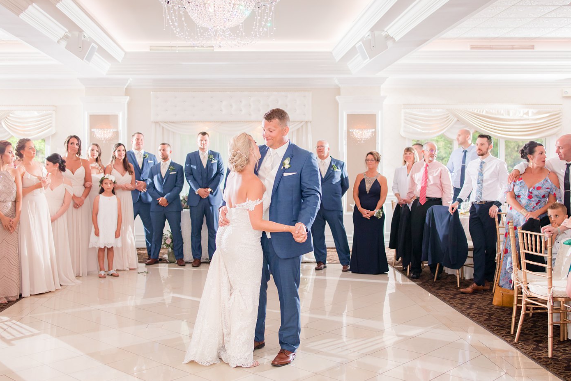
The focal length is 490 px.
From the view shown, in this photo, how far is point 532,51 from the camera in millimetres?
8761

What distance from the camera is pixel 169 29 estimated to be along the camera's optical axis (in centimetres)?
810

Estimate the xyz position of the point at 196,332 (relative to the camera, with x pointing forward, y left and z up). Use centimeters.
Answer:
(346, 63, -100)

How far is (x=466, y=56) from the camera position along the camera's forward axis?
8954mm

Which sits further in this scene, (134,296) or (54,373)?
(134,296)

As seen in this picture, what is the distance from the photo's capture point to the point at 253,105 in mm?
9761

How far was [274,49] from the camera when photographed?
9249 millimetres

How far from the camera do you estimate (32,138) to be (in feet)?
32.2

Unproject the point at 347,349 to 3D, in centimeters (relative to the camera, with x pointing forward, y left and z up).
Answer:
(381, -48, -123)

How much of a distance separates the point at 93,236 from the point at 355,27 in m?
4.80

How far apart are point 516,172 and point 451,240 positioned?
47.5 inches

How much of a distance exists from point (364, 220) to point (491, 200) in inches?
66.3

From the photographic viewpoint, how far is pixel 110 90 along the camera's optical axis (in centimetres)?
950

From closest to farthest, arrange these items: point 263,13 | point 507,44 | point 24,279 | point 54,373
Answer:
point 54,373 < point 24,279 < point 263,13 < point 507,44

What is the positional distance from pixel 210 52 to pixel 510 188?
5791 mm

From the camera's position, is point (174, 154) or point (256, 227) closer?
point (256, 227)

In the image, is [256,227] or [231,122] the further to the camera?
[231,122]

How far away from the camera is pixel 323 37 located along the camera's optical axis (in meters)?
8.71

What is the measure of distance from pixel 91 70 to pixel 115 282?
13.9 ft

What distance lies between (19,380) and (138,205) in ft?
16.1

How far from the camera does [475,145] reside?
7706 mm

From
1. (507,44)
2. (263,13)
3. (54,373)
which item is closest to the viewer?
(54,373)

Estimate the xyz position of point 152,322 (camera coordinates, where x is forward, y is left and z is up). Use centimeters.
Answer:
(451, 122, -121)
